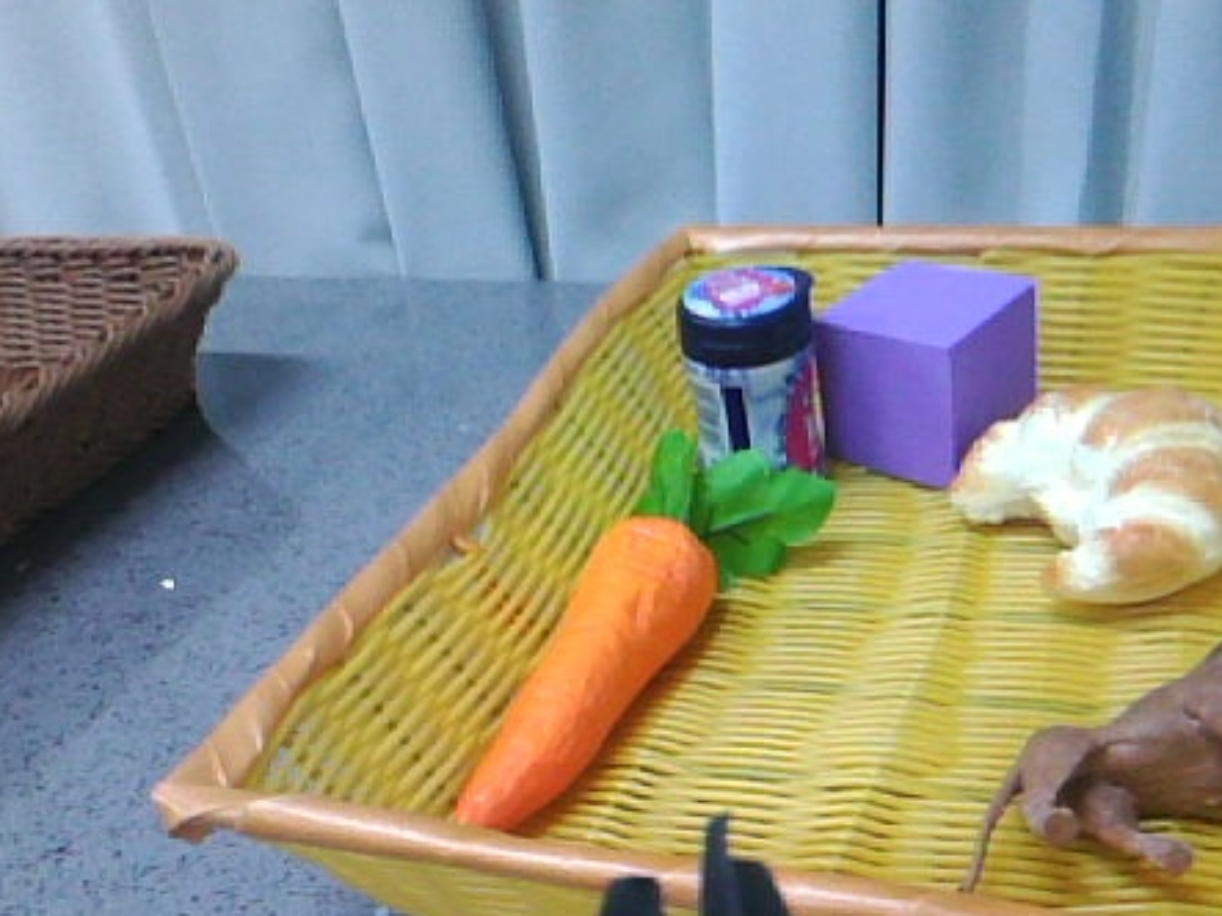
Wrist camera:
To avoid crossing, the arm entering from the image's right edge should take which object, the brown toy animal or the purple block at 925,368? the brown toy animal
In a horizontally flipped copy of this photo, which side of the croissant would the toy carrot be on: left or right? right
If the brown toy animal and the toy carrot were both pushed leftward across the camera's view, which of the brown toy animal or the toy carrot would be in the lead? the toy carrot
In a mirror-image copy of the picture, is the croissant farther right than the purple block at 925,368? no
